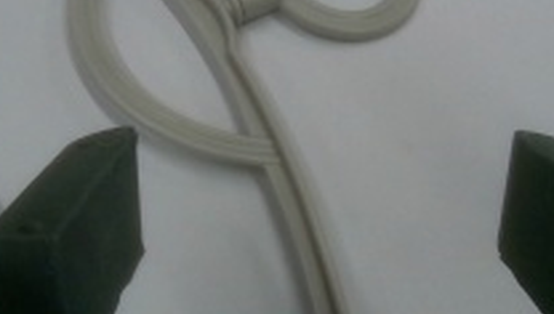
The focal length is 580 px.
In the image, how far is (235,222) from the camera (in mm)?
177

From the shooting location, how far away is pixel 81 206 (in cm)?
7.5

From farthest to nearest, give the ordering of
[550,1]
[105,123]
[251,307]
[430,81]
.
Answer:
[550,1]
[430,81]
[105,123]
[251,307]

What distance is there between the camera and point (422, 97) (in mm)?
205

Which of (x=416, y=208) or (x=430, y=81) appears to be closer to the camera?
(x=416, y=208)

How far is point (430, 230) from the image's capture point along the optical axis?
183mm

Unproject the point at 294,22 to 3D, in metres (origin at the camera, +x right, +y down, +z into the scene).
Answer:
(0.006, -0.050, 0.213)

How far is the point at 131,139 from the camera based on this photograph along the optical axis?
97 millimetres

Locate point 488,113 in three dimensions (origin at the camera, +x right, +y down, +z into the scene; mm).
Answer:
(75, -16, 206)

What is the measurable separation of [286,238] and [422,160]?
0.054 m

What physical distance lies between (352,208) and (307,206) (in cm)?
1.7

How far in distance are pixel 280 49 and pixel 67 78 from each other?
7.5 centimetres

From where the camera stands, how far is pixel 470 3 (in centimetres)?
22.8

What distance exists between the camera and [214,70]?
0.201 m

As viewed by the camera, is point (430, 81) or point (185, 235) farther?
point (430, 81)

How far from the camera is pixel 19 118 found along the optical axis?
184mm

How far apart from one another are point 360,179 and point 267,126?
0.114ft

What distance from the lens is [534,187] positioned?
0.305 feet

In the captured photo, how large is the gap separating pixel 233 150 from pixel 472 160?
8.1 cm

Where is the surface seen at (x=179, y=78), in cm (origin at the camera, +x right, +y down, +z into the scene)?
(-3.3, -2.7, 19.8)

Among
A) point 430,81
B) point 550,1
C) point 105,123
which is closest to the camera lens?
point 105,123

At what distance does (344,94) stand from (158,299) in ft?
0.303

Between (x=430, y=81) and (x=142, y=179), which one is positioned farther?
(x=430, y=81)
